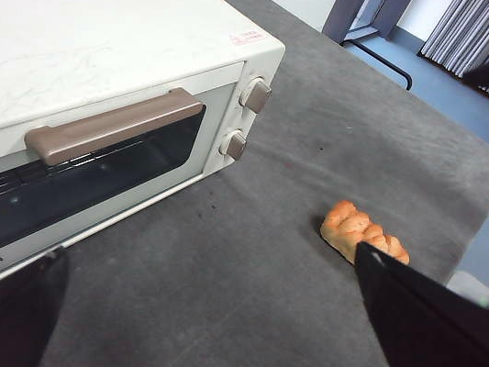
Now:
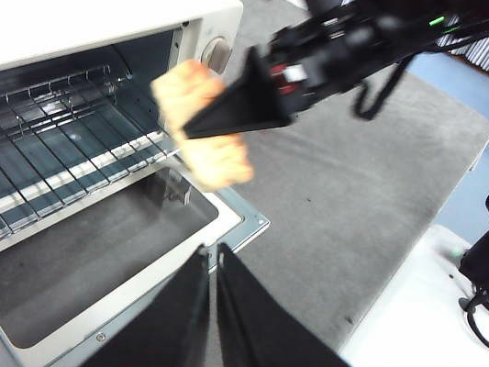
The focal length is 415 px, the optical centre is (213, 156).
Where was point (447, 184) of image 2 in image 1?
[470, 228]
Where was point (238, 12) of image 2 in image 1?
[280, 52]
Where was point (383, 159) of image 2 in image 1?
[408, 198]
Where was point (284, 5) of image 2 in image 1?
[306, 30]
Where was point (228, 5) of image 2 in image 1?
[272, 46]
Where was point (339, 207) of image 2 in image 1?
hidden
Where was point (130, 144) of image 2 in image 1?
[161, 178]
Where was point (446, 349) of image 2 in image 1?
out of view
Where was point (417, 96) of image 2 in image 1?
[439, 132]
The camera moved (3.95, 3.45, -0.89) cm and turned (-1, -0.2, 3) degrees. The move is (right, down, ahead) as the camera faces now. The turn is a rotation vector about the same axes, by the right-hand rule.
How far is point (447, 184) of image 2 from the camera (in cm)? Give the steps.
In image 1: (470, 228)
Lens distortion: small
With the camera's turn undone = (470, 228) rotated by (1, 0.2, -3) degrees = (475, 207)
Disparity in x = 475 - 447 = 28 px
Pixels from centre = 475 - 213 = 262 px
Depth = (focal length · move right - pixels from centre · move ahead) / disparity = (415 · 3.95 - 262 · (-0.89)) / 28 = (1639.25 - (-233.18)) / 28 = 1872.43 / 28 = 66.9 cm
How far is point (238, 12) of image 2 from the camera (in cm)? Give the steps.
In image 1: (280, 52)
Lens distortion: small
With the camera's turn undone = (280, 52) rotated by (1, 0.2, -3) degrees = (276, 41)
Disparity in x = 276 - 238 = 38 px
Pixels from centre = 276 - 213 = 63 px
Depth = (focal length · move right - pixels from centre · move ahead) / disparity = (415 · 3.95 - 63 · (-0.89)) / 38 = (1639.25 - (-56.07)) / 38 = 1695.32 / 38 = 44.6 cm
